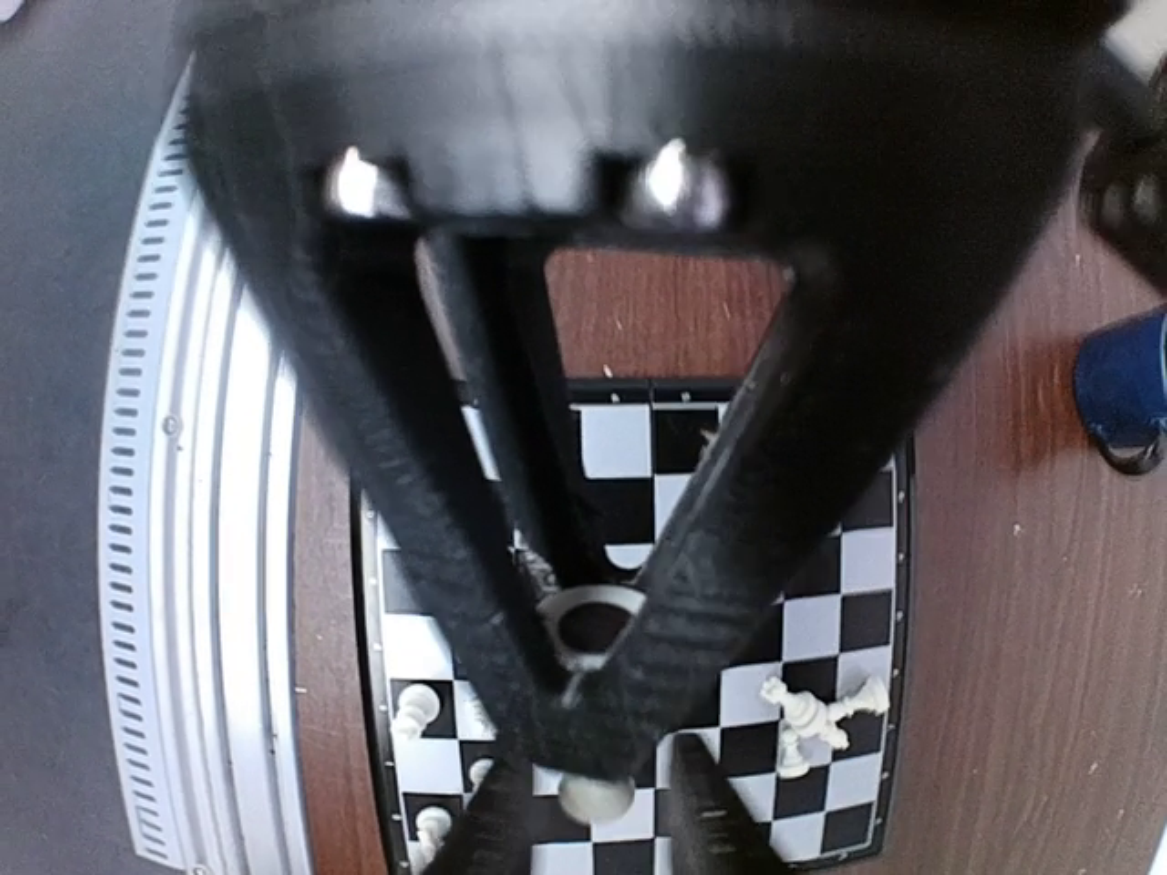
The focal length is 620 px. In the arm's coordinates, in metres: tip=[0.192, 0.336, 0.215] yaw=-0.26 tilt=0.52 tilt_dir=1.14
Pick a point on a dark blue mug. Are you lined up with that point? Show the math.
Dark blue mug: at (1120, 372)
Where the gripper would land: (562, 589)
Error right in the image ≈ 0.329 m
Error up in the image ≈ 0.104 m
Image right, in the arm's axes = (cos(yaw), sin(yaw)) = (cos(-0.26), sin(-0.26)) = (0.966, -0.257)
Image up, in the arm's axes = (-sin(yaw), cos(yaw)) = (0.257, 0.966)
Move = error right × image right + error up × image up = 0.329 × (0.966, -0.257) + 0.104 × (0.257, 0.966) = (0.345, 0.016) m
Target = tip + move = (0.192, 0.336) + (0.345, 0.016) = (0.537, 0.352) m
Distance to move = √(0.345² + 0.016²) = 0.345 m
Lined up (within 0.02 m)? 0.345 ≥ 0.02, so no
